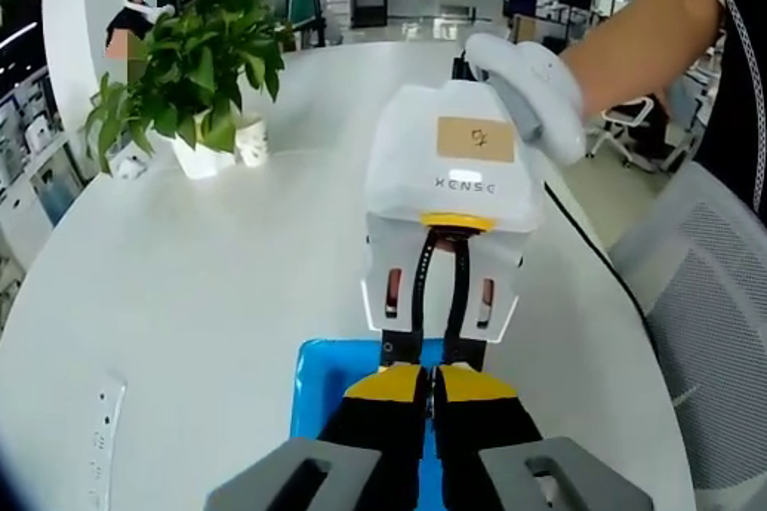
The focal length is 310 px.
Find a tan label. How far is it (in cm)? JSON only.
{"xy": [470, 138], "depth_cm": 10.0}
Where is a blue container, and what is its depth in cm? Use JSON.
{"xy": [330, 365], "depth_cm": 22.8}
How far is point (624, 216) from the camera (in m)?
1.523
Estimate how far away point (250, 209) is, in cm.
39.9
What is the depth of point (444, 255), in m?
0.346
